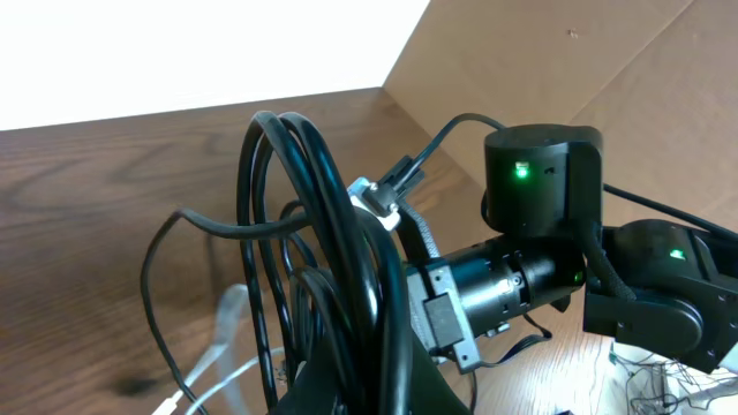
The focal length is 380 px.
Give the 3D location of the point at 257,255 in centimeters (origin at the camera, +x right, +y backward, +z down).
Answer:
(-15.1, -49.5, 6.3)

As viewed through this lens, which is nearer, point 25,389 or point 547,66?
point 25,389

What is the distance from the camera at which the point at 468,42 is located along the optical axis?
32.25 inches

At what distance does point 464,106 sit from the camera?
0.872 m

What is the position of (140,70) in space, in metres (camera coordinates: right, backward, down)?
(-0.311, -0.499, -0.184)

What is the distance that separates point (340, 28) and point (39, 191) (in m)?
0.543

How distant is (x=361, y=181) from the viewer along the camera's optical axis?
244mm

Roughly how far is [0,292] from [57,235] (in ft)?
0.231

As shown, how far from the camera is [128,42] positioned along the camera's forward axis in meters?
0.461

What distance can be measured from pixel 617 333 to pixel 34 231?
52.3 cm

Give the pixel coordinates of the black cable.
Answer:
(329,232)

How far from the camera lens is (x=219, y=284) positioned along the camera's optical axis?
0.446 meters

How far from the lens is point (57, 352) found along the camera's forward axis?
0.333m

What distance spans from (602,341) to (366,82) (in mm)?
782

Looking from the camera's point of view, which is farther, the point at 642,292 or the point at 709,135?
the point at 709,135

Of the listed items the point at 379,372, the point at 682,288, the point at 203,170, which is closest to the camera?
the point at 379,372

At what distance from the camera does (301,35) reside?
659mm

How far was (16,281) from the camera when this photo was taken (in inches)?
13.83
